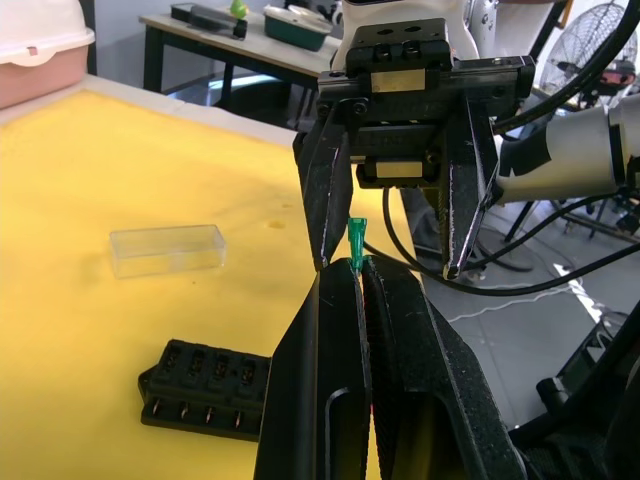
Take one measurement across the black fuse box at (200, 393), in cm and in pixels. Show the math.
True size ≈ 4.8 cm
Endpoints: (195, 431), (208, 346)
Size in the image = √((208 - 195)² + (431 - 346)²) = 86 px
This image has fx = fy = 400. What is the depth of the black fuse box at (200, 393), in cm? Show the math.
Depth = focal length · true size / size in the image = 400 · 4.8 / 86 = 22.3 cm
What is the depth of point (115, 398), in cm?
23.4
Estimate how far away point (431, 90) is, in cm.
14.5
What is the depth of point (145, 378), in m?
0.237
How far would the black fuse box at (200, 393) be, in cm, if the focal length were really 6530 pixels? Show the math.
Depth = focal length · true size / size in the image = 6530 · 4.8 / 86 = 364.5 cm
